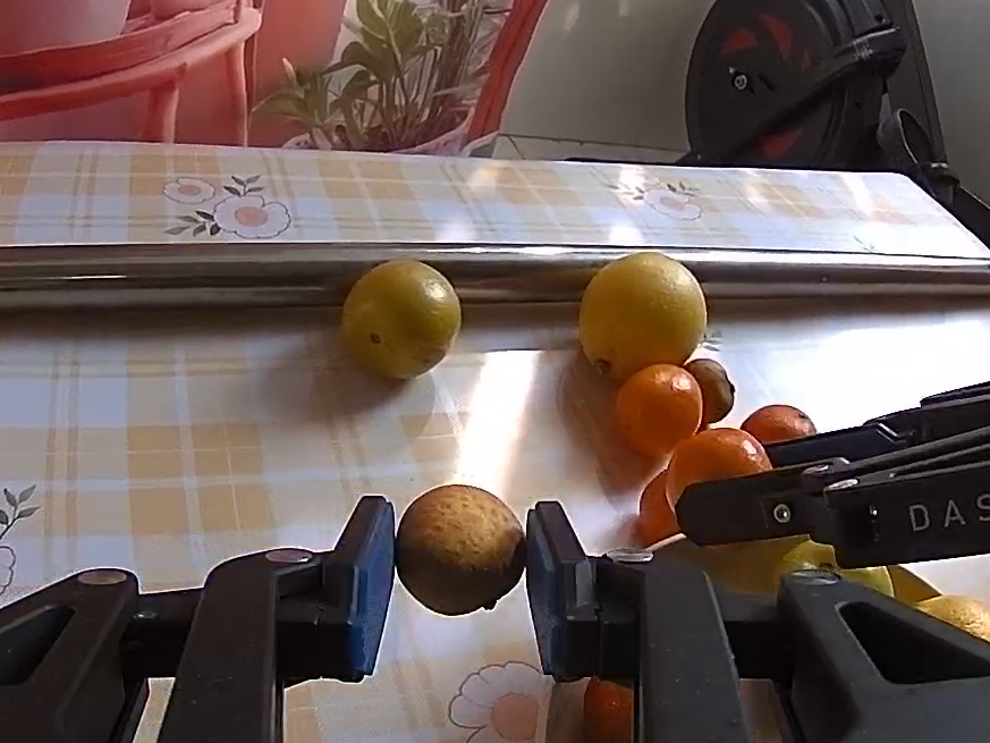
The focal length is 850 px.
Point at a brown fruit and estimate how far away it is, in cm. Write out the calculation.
Pixel: (460, 550)
Edge pixels: (459, 484), (459, 614)
Size in pixels = 614 − 484 = 130 px
Real size ≈ 2.3 cm
Depth = focal length × real size ÷ size in pixels = 850 × 2.3 ÷ 130 = 15.0 cm
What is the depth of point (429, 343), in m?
0.323
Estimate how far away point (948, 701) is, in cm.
6.2
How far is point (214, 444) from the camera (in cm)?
29.5
